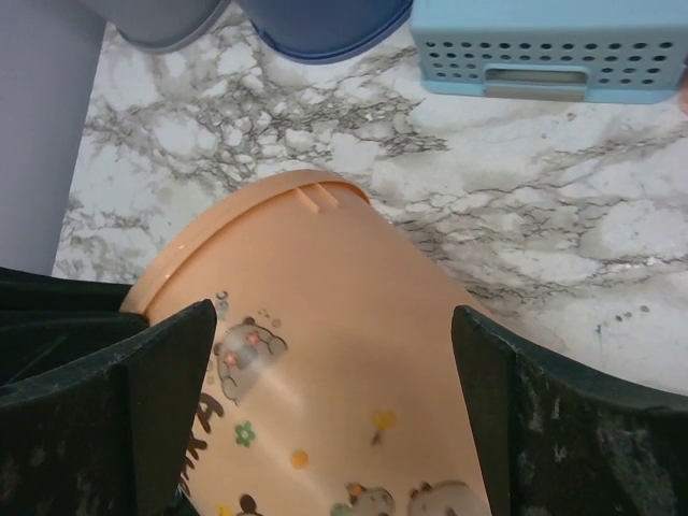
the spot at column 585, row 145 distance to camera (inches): 13.6
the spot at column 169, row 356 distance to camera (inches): 4.5
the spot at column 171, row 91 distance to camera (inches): 21.8
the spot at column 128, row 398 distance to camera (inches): 3.7
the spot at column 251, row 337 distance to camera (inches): 8.1
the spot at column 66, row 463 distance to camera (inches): 2.9
